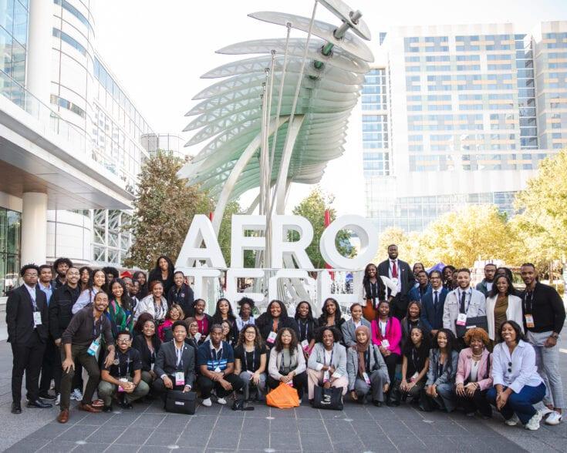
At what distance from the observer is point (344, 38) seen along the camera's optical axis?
44.1 feet

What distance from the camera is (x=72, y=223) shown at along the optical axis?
35.1 m

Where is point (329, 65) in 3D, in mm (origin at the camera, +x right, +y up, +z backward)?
(1377, 4810, -15406)

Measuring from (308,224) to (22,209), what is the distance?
1816 cm

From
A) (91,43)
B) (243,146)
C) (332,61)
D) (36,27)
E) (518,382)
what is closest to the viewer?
(518,382)

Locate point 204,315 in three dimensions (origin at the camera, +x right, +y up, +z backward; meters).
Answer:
(-1.28, -1.45, -8.41)

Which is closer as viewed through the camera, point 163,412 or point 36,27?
point 163,412

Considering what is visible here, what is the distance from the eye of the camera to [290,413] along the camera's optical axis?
6570 millimetres

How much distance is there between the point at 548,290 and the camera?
6.48 meters

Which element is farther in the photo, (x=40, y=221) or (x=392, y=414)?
(x=40, y=221)

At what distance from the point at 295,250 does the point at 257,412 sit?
205 inches

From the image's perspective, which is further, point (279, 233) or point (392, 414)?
point (279, 233)

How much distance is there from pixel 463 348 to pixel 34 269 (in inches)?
226

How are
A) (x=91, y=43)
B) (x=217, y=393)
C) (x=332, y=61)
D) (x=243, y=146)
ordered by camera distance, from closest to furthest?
(x=217, y=393), (x=332, y=61), (x=243, y=146), (x=91, y=43)

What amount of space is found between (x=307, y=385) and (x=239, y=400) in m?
1.05

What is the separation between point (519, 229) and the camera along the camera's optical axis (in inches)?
1078

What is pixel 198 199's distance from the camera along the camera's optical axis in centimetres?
2880

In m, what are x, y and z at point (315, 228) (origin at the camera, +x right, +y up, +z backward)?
(2.26, -0.13, -36.19)

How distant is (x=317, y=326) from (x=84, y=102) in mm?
33094

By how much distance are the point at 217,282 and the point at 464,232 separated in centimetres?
2761

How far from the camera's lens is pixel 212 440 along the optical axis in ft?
17.7

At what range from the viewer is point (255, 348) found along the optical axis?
24.1 ft

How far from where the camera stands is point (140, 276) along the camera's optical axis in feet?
29.2
